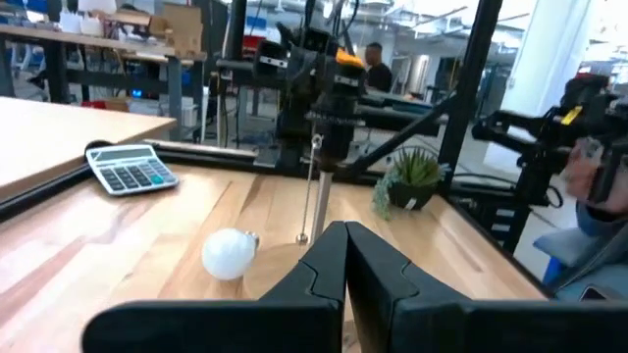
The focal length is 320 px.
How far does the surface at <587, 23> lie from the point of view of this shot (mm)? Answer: It's about 3033 mm away.
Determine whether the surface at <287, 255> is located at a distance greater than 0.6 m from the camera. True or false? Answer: false
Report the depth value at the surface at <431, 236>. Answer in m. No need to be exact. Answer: The surface at <431, 236> sits about 0.55 m away.
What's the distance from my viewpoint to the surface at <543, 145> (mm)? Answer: 759 mm, roughly.
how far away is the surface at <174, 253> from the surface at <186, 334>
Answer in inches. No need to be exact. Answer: About 16 in.
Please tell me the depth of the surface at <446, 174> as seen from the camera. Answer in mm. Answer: Close to 744 mm.
